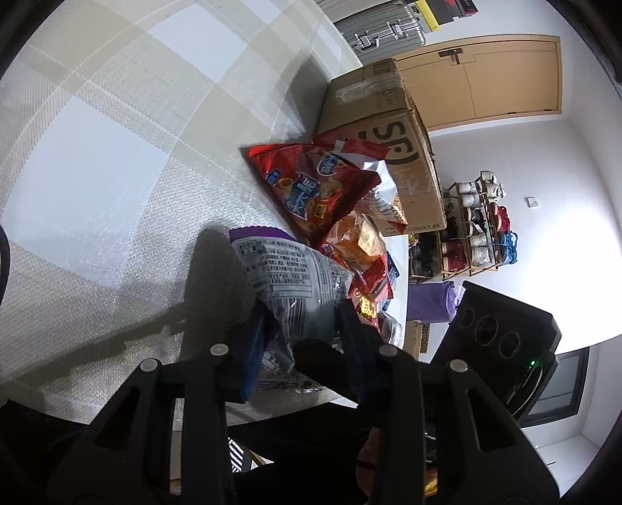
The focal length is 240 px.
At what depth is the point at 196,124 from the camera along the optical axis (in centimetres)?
12.3

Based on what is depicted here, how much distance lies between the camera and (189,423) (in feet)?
0.14

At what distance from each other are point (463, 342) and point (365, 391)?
0.452ft

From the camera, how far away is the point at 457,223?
5.741 feet

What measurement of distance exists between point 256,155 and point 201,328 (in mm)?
120

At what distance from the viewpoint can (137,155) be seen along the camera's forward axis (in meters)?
0.10

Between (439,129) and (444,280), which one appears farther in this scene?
(439,129)

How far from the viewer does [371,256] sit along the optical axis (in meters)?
0.25

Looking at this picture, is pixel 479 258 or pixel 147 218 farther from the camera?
pixel 479 258

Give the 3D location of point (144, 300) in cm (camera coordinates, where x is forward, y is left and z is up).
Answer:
(9.6, 7.7, -2.6)

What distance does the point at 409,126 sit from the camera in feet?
0.61

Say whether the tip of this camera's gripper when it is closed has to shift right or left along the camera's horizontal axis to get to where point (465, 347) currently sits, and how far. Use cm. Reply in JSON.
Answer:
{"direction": "right", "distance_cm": 12.5}

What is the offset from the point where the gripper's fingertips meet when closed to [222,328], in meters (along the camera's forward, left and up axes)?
(0.001, 0.048, -0.013)

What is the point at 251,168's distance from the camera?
0.16 meters

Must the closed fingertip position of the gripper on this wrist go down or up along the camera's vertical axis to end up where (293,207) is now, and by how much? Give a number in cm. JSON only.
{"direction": "up", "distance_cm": 6.4}

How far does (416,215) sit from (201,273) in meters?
0.28

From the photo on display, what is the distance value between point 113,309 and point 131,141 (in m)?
0.08

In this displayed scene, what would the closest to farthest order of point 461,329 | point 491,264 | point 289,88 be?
point 461,329, point 289,88, point 491,264

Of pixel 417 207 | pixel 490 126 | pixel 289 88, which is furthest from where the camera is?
pixel 490 126

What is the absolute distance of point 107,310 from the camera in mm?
78

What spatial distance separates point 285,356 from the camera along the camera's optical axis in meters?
0.11

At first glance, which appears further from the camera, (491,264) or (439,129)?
(439,129)

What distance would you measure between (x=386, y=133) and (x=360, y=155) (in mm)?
44

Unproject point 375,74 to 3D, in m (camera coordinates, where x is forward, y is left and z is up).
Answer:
(0.238, -0.092, 0.222)

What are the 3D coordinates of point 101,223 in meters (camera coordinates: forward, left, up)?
(0.080, 0.092, 0.011)

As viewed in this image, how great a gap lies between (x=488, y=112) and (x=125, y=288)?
322.5 cm

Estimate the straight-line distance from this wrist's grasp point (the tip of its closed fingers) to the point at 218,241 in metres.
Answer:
0.06
